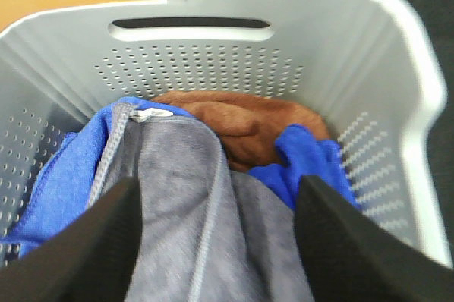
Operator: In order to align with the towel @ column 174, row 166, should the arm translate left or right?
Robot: Left.
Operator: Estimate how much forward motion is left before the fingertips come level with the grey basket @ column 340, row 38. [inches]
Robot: ~5.1 in.
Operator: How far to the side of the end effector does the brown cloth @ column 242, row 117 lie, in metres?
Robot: Right 0.023 m.
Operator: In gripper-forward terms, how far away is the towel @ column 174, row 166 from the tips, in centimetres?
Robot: ~13.7 cm.
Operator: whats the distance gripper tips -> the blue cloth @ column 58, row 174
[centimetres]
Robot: ~18.2 cm.
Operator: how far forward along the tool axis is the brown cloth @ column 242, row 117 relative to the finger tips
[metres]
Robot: ~0.178 m.
